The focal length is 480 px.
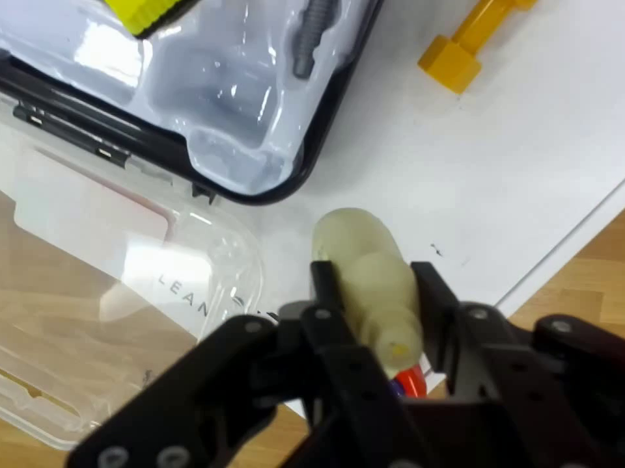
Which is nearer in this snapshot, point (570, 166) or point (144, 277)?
point (570, 166)

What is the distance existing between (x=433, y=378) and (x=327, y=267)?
8.08 inches

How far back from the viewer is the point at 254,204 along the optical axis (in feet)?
0.88

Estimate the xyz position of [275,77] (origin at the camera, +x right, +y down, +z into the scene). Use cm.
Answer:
(-2.1, -8.8, 26.7)

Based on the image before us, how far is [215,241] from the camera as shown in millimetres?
330

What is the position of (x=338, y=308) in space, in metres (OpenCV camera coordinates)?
(0.007, 0.021, 0.132)

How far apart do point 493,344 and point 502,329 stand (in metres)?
0.01

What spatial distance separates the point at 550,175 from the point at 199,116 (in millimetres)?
200

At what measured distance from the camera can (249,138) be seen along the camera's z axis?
0.26 m

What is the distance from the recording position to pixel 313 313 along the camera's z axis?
0.419 feet

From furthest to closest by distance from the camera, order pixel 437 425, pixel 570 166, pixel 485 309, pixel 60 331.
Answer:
pixel 60 331
pixel 570 166
pixel 485 309
pixel 437 425

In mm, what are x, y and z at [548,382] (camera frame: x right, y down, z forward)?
(46, 29, 95)

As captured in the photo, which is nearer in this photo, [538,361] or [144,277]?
[538,361]

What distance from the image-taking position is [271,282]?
33.4 cm

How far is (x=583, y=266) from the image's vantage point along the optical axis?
0.39 metres

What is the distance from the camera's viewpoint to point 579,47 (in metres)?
0.25

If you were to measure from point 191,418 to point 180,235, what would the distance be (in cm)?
25.8

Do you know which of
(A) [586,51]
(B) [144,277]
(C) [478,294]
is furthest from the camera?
(B) [144,277]

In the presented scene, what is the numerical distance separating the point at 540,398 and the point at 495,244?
0.710ft

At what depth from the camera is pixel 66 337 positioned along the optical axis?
15.47 inches

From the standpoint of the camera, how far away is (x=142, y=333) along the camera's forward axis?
37.5 cm

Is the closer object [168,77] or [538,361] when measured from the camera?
[538,361]

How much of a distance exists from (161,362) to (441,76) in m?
0.30
